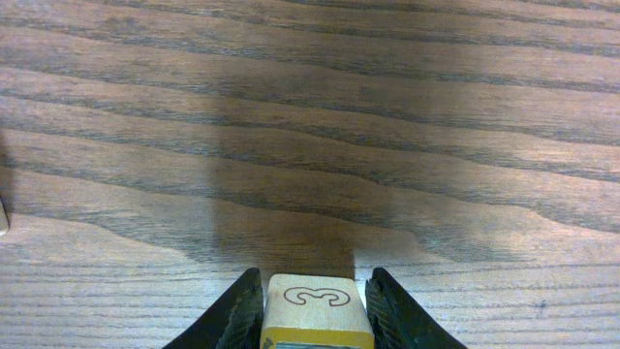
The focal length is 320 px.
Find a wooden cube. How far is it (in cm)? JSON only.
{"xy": [315, 313], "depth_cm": 8.1}
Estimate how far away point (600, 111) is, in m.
0.11
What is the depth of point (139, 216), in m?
0.11
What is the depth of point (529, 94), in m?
0.10
